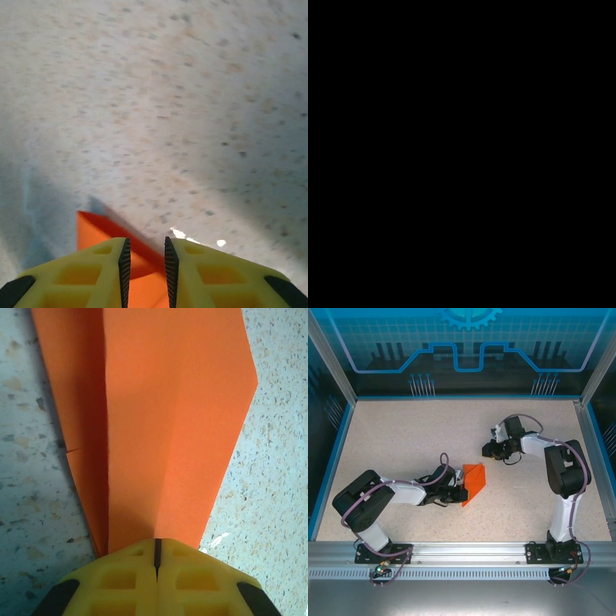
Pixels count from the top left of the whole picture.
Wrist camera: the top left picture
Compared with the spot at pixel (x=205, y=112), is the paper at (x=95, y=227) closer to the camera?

no

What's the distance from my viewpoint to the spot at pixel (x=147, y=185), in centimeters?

~13.8 centimeters

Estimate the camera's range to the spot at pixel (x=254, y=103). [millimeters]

~97 millimeters

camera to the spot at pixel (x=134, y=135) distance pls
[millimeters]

~141 millimeters

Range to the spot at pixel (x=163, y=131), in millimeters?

~127 millimeters

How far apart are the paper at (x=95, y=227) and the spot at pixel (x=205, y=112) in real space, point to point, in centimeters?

~9.6 centimeters

